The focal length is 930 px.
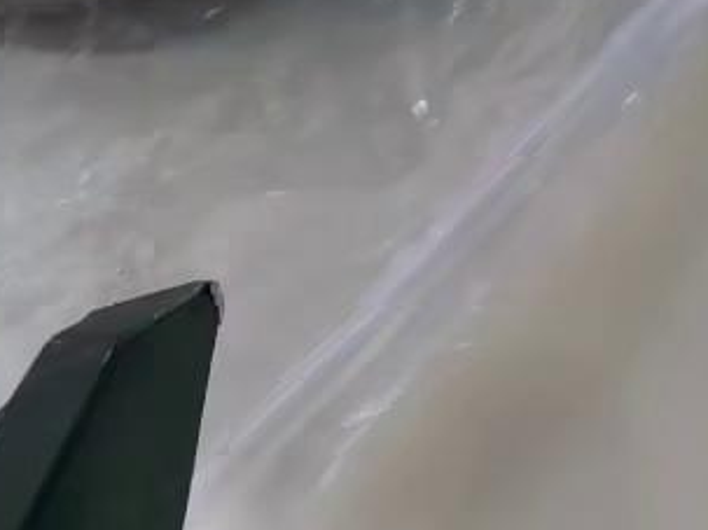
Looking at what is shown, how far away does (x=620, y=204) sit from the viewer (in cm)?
13.6

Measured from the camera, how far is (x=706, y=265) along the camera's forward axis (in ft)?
0.428

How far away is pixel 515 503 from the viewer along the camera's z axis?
0.118m

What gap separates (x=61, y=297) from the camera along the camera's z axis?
0.435 feet

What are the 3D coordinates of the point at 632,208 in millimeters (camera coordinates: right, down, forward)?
(42, -8, 135)

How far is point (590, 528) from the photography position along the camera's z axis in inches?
4.54

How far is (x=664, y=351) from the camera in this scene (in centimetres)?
12.5

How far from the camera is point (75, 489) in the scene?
0.068 m

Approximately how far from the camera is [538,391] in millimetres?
125

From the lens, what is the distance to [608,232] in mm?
134
